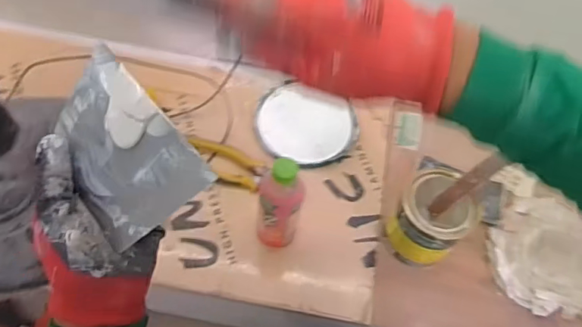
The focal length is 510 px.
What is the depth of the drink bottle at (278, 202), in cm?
69.1
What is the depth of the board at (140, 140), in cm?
38.5
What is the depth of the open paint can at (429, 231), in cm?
74.8
